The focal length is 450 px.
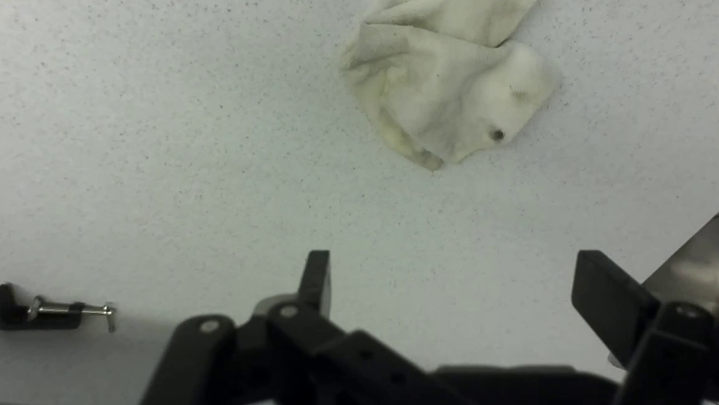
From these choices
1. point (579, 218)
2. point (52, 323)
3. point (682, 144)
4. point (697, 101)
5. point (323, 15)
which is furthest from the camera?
point (52, 323)

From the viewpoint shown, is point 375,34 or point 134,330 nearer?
point 375,34

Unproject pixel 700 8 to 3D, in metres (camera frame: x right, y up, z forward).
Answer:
(0.277, 0.158, 0.369)

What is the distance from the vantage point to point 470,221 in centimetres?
49.4

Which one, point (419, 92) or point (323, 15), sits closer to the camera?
point (323, 15)

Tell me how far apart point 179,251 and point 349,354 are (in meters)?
0.45

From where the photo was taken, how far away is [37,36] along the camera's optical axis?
1.160 feet

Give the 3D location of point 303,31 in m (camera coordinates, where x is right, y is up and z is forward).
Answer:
(-0.044, 0.136, 0.362)

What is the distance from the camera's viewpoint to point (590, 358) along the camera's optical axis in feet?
2.23

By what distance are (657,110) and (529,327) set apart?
0.33m

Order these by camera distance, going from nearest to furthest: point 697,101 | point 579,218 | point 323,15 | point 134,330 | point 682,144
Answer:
1. point 323,15
2. point 697,101
3. point 682,144
4. point 579,218
5. point 134,330

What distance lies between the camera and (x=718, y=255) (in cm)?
55.1

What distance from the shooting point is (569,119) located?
16.72 inches

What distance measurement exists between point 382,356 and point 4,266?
0.57 metres

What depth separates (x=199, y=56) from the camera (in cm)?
37.0

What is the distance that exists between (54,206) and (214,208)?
155 mm

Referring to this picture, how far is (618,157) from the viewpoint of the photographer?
45.5 centimetres

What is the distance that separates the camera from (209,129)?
410 mm

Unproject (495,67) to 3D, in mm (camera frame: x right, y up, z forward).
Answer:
(117, 116, 388)

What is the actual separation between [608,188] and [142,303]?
548 mm

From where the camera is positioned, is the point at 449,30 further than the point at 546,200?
No

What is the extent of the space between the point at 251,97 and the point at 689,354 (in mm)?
363

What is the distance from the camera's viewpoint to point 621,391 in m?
0.08
